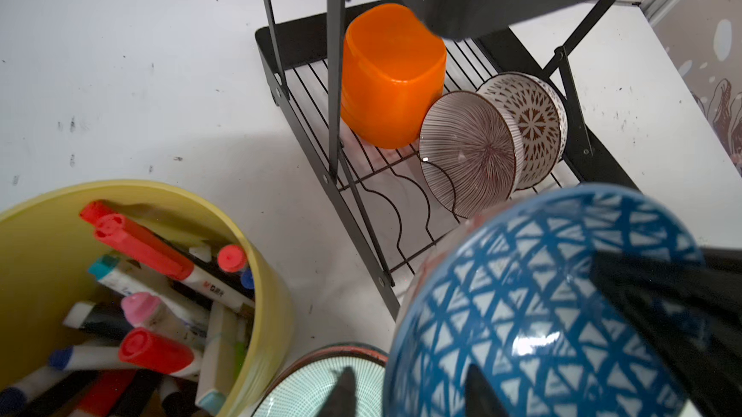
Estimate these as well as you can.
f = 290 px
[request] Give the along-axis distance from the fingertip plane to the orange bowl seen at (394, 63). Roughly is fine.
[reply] 22 cm.
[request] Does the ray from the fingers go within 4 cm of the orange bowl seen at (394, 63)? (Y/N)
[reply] N.
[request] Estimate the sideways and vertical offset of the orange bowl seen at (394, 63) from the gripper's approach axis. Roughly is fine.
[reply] Left 1 cm, then up 8 cm.
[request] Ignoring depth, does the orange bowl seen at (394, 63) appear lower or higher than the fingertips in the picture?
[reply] Higher.
